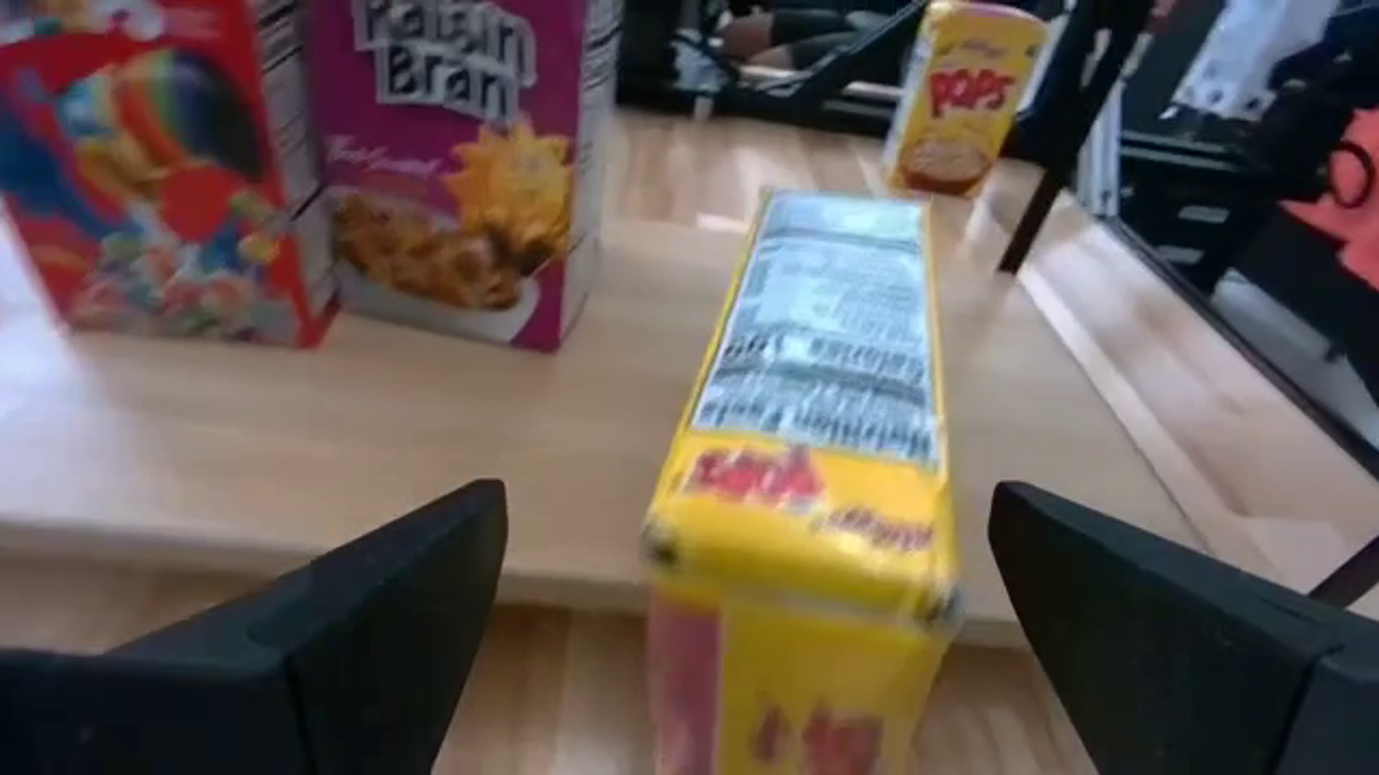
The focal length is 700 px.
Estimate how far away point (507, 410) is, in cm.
20.6
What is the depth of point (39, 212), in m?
0.183
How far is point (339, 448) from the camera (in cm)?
18.5
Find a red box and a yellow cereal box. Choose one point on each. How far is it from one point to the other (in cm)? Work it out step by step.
Red box: at (160, 184), depth ≈ 18.0 cm
Yellow cereal box: at (802, 552), depth ≈ 8.8 cm
Offset across the image ≈ 17.0 cm
Depth offset = 18.0 - 8.8 = 9.2 cm
Straight-line distance = sqrt(offset across the image^2 + depth offset^2) = sqrt(17.0^2 + 9.2^2) = 19.3 cm
